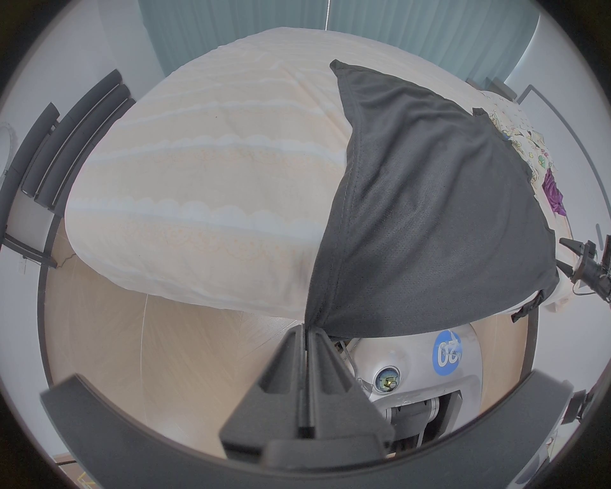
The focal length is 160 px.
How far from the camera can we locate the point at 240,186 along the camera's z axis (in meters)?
0.115

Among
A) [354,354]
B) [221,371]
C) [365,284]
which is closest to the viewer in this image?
[365,284]

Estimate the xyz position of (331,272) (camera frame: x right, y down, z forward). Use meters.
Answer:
(0.017, 0.017, 0.100)

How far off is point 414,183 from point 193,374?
2.410ft

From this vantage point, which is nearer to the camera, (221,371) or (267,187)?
(267,187)

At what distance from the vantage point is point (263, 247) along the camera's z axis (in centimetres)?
10.9

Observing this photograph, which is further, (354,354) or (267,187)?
(354,354)

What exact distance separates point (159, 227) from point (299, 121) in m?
0.161

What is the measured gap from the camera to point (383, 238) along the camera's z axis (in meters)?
0.106

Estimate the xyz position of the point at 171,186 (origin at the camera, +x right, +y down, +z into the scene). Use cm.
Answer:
(-11.4, -5.0, 11.3)

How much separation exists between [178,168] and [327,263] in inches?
5.95

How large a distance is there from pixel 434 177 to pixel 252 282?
0.186m

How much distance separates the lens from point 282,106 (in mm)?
152

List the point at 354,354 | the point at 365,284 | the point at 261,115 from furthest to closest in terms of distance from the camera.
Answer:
the point at 354,354 > the point at 261,115 > the point at 365,284

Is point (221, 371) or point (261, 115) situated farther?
point (221, 371)

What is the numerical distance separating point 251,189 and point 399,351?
32.6 centimetres

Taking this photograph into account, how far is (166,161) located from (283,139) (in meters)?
0.118

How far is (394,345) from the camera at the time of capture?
23.9 centimetres

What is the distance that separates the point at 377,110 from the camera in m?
0.159

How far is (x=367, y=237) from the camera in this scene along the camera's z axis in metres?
0.105

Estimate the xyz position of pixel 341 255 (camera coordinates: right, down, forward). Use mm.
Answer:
(23, 7, 102)

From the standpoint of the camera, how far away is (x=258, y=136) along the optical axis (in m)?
0.132

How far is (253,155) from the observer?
12.4 centimetres
